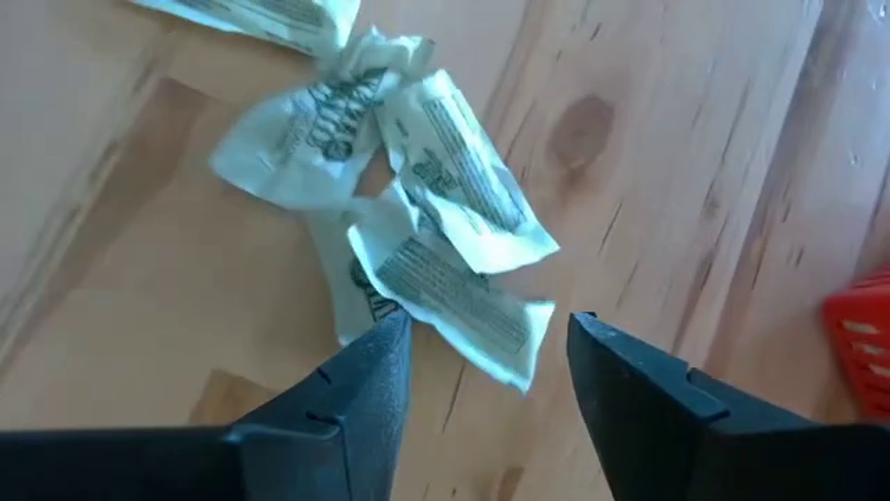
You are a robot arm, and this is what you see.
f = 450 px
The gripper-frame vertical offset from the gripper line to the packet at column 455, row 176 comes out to 31 mm up.
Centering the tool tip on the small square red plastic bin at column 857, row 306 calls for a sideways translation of 113 mm right.
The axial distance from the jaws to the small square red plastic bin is 27 mm.
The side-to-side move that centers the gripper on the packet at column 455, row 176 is 10 mm left.
